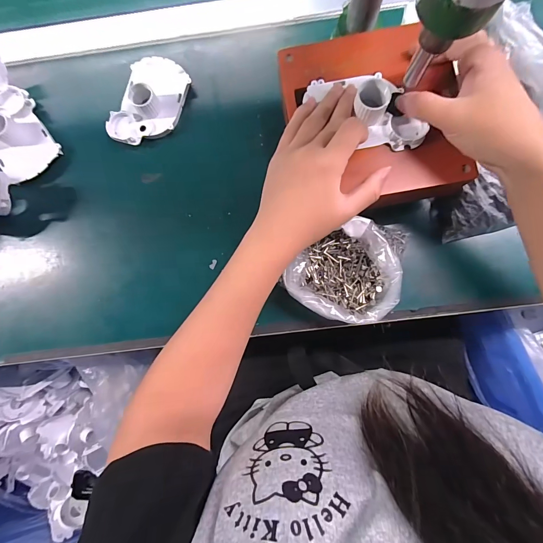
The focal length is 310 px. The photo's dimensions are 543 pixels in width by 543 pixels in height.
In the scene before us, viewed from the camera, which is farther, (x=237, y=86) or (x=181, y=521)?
(x=237, y=86)

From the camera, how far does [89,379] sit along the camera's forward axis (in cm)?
40.9

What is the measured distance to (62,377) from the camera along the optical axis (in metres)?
0.52

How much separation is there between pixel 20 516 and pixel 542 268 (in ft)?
3.26

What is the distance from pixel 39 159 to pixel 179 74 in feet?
0.59

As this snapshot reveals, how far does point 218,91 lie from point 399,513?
41.6 centimetres

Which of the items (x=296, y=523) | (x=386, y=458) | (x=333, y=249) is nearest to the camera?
(x=296, y=523)

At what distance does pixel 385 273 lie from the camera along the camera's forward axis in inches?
12.10

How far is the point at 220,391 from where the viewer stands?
0.961 feet

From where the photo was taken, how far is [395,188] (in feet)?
0.92

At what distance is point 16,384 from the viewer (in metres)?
0.54

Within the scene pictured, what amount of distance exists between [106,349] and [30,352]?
0.09m

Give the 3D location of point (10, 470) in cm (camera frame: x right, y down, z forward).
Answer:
(-54.7, 41.7, 65.8)

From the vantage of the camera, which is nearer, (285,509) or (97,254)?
(285,509)

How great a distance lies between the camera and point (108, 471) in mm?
239

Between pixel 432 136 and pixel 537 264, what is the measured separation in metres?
0.14

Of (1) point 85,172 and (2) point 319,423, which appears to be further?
(1) point 85,172

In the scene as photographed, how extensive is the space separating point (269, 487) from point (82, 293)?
282mm

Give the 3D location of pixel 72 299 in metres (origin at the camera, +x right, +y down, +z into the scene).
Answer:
(-0.223, 0.031, 0.354)

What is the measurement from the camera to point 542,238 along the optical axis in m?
0.25

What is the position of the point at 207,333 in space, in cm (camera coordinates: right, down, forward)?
(-5.6, 5.4, 27.7)

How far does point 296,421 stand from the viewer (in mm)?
283

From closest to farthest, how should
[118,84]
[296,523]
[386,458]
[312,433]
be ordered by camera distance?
[296,523]
[386,458]
[312,433]
[118,84]
